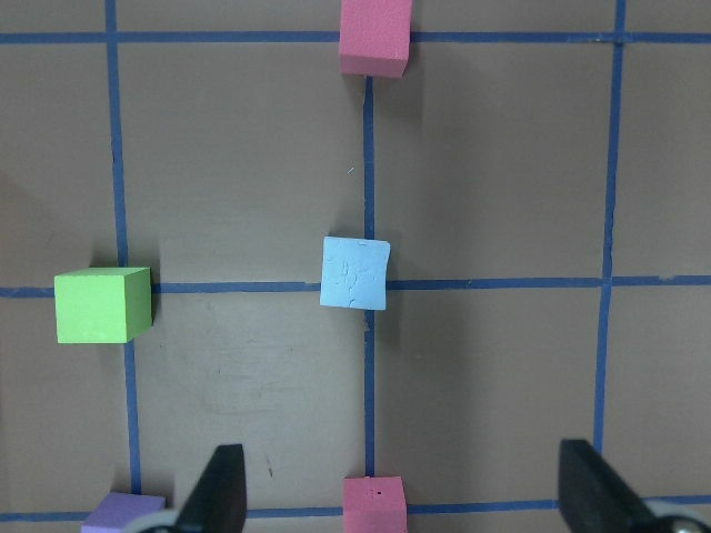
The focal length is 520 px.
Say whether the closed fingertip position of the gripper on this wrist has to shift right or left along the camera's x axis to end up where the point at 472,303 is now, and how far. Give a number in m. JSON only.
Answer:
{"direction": "right", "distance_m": 0.102}

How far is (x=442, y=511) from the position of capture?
540 millimetres

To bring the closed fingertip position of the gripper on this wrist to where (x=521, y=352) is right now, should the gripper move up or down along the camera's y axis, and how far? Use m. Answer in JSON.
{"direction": "down", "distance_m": 0.028}

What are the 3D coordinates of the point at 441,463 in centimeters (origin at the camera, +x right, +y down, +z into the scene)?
(8.6, 20.2, 53.5)

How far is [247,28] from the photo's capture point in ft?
1.58

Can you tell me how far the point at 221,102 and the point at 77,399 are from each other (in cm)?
32.8

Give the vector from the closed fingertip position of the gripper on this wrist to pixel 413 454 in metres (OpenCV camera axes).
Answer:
(0.045, 0.135, 0.372)

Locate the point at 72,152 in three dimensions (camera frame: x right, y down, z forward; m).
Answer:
(-0.272, -0.111, 0.491)

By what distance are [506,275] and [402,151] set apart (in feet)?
0.53

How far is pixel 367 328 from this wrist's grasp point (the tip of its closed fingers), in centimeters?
35.7

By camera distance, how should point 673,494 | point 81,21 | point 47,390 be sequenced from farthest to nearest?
1. point 673,494
2. point 47,390
3. point 81,21

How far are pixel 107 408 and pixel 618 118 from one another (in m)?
0.58

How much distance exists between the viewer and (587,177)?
1.669 feet

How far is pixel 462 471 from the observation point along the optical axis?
536 millimetres

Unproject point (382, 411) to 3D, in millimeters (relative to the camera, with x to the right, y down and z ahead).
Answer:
(25, 146, 527)

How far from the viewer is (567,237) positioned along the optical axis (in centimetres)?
51.4

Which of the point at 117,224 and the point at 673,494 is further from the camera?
the point at 673,494

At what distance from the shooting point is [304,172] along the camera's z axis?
0.50 m

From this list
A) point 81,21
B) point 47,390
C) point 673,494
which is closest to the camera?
point 81,21

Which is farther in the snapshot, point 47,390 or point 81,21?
point 47,390

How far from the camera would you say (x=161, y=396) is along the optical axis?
0.52 m

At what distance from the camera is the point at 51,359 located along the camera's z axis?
0.51 m

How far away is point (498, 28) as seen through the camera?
1.608ft

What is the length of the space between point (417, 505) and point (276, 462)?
0.15 metres

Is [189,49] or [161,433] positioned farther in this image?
[161,433]

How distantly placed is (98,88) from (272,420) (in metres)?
0.36

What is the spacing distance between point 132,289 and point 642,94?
51.8 centimetres
